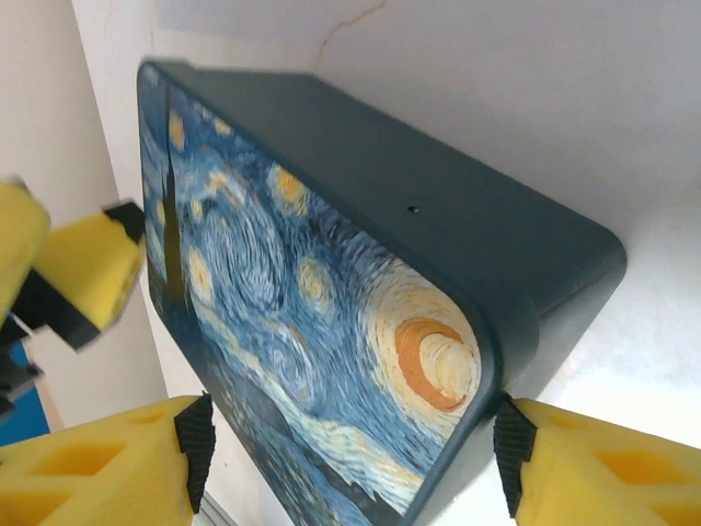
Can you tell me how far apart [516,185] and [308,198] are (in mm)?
75

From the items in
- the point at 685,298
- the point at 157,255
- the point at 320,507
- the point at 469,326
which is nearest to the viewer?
the point at 469,326

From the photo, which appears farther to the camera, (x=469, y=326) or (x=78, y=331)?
(x=78, y=331)

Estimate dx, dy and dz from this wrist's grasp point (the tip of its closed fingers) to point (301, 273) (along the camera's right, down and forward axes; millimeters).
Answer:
(-13, -31, 17)

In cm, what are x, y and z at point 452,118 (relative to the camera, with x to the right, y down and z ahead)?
(3.7, -5.2, 15.4)

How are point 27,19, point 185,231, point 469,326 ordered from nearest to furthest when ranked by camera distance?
point 469,326 < point 185,231 < point 27,19

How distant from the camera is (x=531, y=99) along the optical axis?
13.2cm

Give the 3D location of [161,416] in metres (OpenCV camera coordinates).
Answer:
(-0.035, 0.028, 0.079)

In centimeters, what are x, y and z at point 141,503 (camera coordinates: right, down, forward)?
(-3.2, 3.7, 6.5)

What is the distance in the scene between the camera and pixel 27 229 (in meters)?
0.107

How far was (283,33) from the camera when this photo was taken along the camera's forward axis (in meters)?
0.212

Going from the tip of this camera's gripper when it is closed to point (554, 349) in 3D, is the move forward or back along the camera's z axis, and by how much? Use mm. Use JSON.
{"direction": "forward", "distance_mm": 21}

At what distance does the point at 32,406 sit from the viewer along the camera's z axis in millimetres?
529

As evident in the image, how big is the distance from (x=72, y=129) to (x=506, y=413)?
63.1 centimetres

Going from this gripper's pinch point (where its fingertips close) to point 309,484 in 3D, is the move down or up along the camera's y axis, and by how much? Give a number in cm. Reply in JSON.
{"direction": "down", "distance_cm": 3.9}

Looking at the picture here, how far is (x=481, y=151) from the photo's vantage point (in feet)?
0.486

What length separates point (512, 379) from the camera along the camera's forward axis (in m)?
0.080

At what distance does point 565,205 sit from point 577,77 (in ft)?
0.120

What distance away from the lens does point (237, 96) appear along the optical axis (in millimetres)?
139

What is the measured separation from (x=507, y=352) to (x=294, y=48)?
0.188 m

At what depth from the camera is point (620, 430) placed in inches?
2.93

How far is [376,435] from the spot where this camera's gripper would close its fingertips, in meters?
0.014

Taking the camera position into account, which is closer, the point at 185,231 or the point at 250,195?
the point at 250,195

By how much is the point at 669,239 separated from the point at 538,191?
0.124 ft

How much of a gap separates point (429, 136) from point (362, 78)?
0.143ft

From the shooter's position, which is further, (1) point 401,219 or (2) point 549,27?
(2) point 549,27

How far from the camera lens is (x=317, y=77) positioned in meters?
0.200
